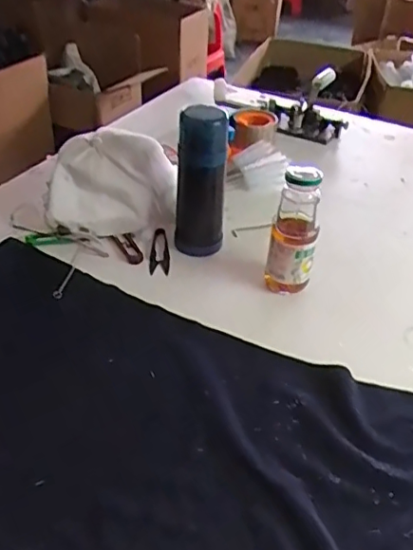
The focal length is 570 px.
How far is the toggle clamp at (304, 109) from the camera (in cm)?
112.3
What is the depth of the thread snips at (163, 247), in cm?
79.7
